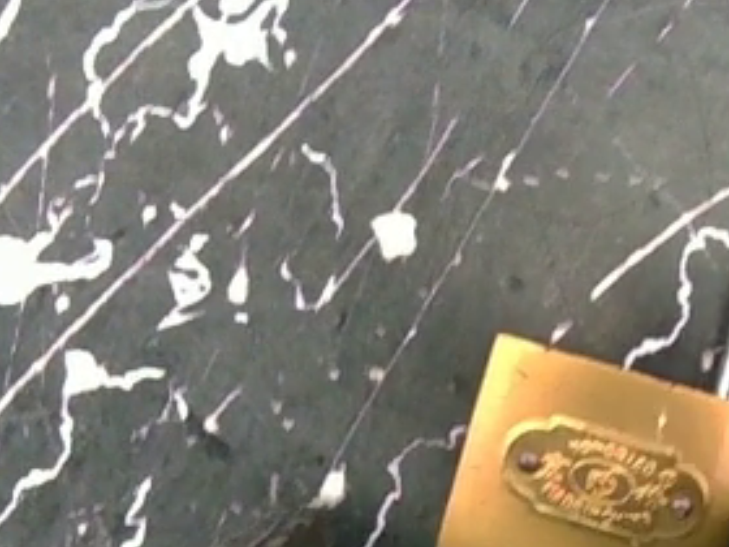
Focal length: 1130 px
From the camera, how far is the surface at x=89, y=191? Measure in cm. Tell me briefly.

Looks like 17 cm.

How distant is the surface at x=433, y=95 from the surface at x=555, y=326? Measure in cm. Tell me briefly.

It's about 4 cm.

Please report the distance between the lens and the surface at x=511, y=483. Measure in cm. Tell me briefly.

It's roughly 14 cm from the lens.

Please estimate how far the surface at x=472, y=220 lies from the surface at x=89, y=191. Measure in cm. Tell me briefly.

About 5 cm, straight-line.

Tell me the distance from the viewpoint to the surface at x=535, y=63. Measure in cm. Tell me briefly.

Estimated at 16 cm.

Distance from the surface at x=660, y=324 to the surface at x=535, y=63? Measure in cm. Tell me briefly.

Straight line: 4 cm.

